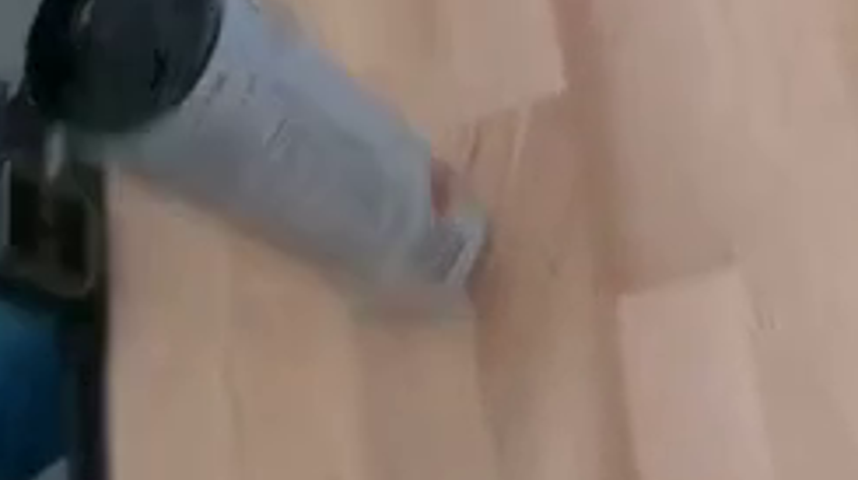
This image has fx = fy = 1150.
The true width of the can is 1.9 in.
Looking through the camera, the can is about 10.0 in away.
